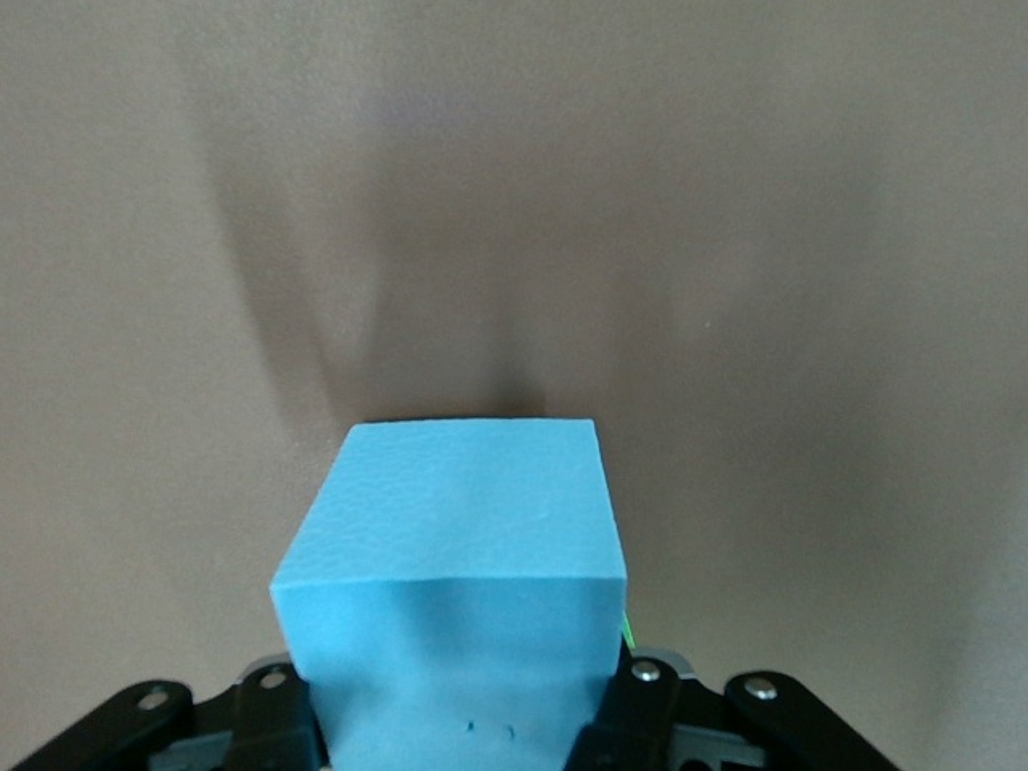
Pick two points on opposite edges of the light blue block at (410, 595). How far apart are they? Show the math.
Real size ~ 5.6 cm
Edges: (272, 595), (624, 595)
Size in the image = 624 - 272 = 352 px
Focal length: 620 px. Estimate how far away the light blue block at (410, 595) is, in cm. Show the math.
Distance = focal length * real size / size in the image = 620 * 5.6 / 352 = 9.9 cm
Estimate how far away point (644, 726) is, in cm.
9.3
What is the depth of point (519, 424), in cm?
14.6
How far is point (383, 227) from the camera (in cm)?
13.9
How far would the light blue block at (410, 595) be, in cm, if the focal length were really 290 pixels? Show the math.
Distance = focal length * real size / size in the image = 290 * 5.6 / 352 = 4.6 cm
